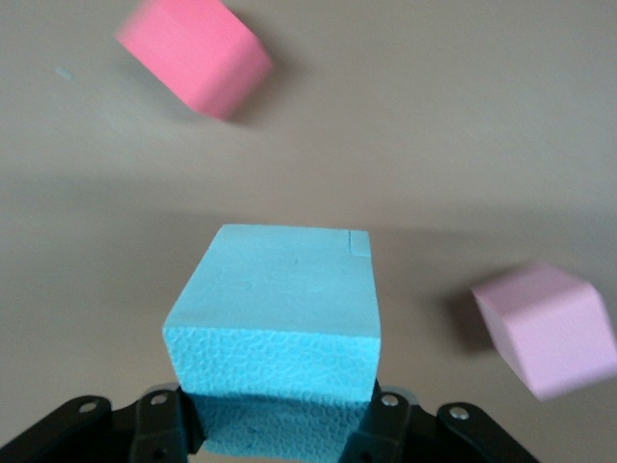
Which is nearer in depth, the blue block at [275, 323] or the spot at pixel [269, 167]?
The blue block at [275, 323].
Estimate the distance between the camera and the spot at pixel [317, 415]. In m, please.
0.114 m.
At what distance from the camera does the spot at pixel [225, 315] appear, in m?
0.103 m.
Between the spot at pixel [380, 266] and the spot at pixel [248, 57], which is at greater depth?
The spot at pixel [380, 266].
